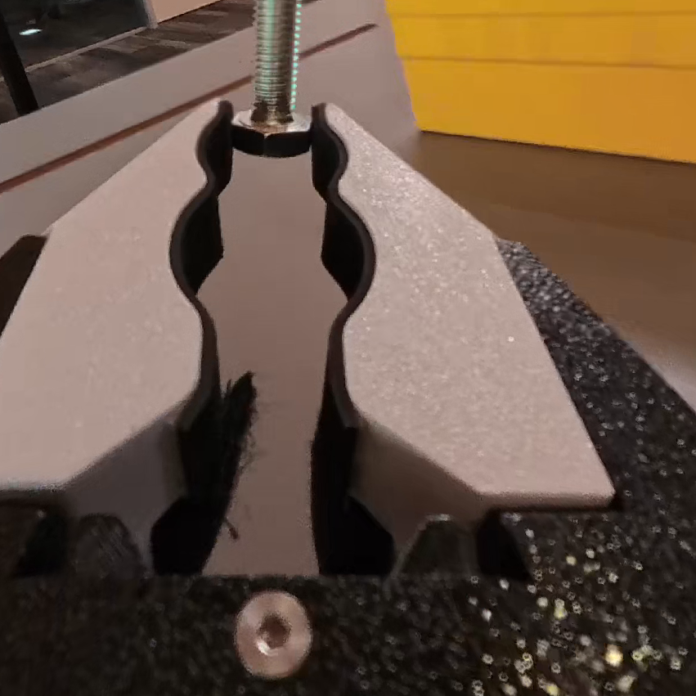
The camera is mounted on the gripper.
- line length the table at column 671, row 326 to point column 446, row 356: 8 inches
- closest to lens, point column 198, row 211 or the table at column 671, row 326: point column 198, row 211
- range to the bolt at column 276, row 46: 5 inches
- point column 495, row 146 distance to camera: 15 inches
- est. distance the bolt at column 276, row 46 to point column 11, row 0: 166 inches
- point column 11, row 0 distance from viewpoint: 129 inches
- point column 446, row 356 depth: 3 inches
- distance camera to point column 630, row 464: 3 inches
